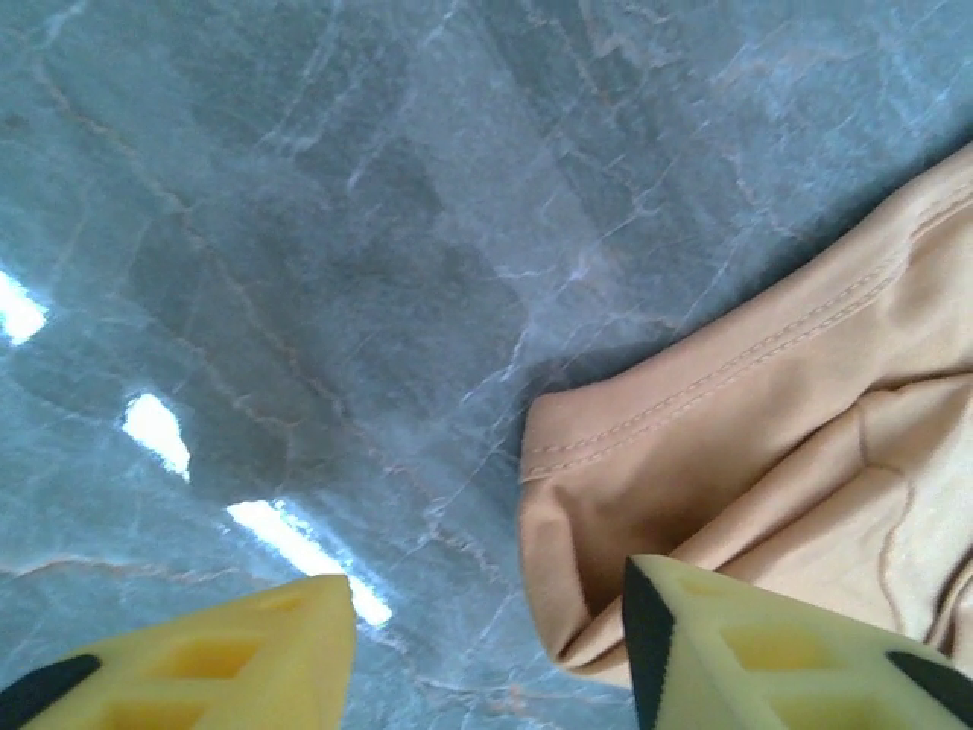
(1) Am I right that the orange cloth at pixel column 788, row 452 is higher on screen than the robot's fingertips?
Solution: yes
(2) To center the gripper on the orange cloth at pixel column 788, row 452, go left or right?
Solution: right
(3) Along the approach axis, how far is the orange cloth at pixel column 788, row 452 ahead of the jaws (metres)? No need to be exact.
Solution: approx. 0.04 m
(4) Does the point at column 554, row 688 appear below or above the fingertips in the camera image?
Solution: below
